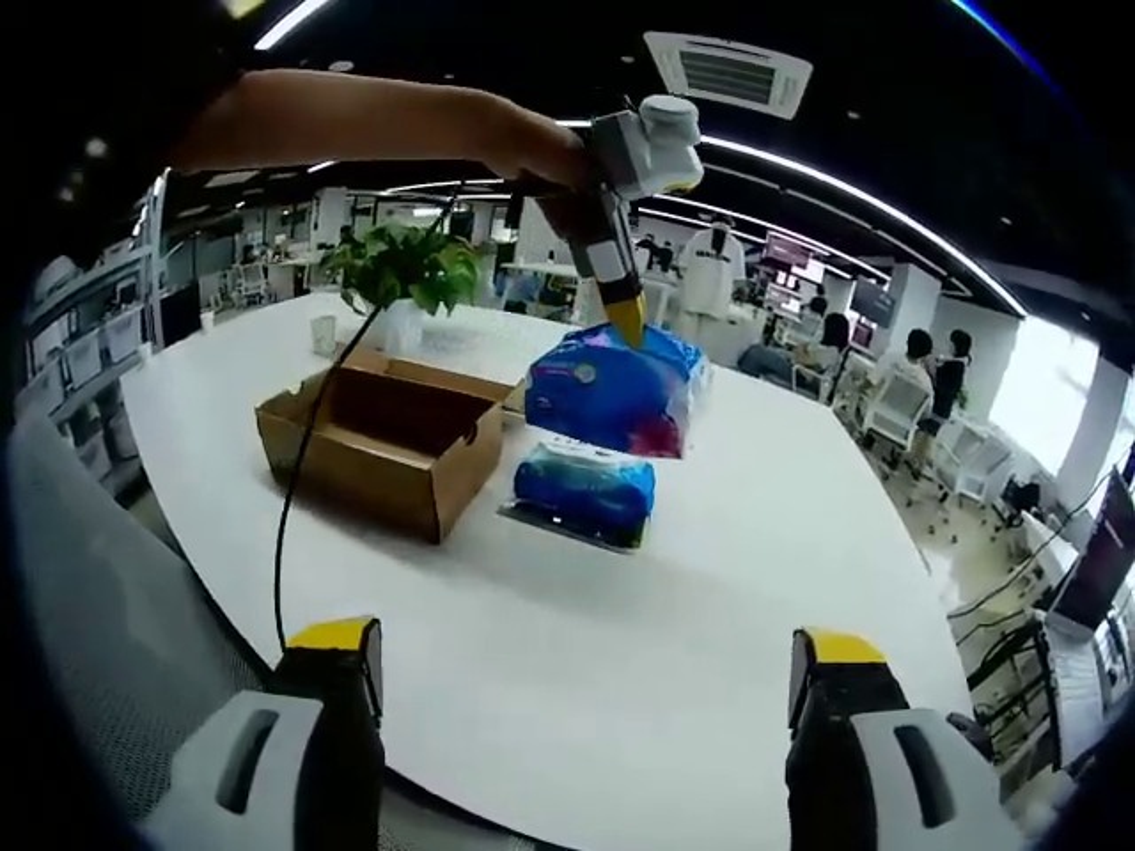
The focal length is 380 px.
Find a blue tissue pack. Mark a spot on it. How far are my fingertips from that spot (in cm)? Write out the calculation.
Where the fingertips would meet: pixel (615, 608), depth ≈ 12.8 cm
Blue tissue pack: pixel (609, 394), depth ≈ 27.7 cm
Ahead = object depth - fingertip depth = 27.7 - 12.8 = 14.9 cm
Right of the fingertips ≈ 0.7 cm
Down from the fingertips ≈ -10.1 cm
Straight-line distance = √(ahead² + right² + down²) = √(14.9² + 0.7² + (-10.1)²) = 18.0 cm
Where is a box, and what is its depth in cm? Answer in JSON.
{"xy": [392, 415], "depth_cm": 46.1}
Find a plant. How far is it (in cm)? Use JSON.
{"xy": [419, 265], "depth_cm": 66.0}
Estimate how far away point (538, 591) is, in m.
0.32
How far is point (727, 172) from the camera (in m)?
3.77
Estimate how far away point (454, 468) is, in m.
0.34
